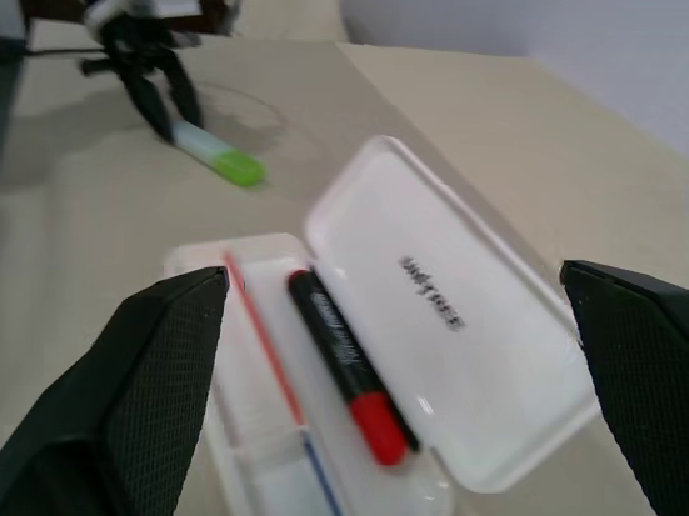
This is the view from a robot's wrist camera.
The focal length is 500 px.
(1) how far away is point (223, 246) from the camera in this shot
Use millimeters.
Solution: approximately 318 millimeters
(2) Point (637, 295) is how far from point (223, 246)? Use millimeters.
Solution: approximately 272 millimeters
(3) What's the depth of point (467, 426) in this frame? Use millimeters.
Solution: approximately 230 millimeters
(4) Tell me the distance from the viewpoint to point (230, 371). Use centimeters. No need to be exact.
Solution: approximately 26 centimeters
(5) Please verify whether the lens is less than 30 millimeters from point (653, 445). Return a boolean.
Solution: false
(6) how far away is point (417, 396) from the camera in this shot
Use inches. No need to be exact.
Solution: approximately 10 inches
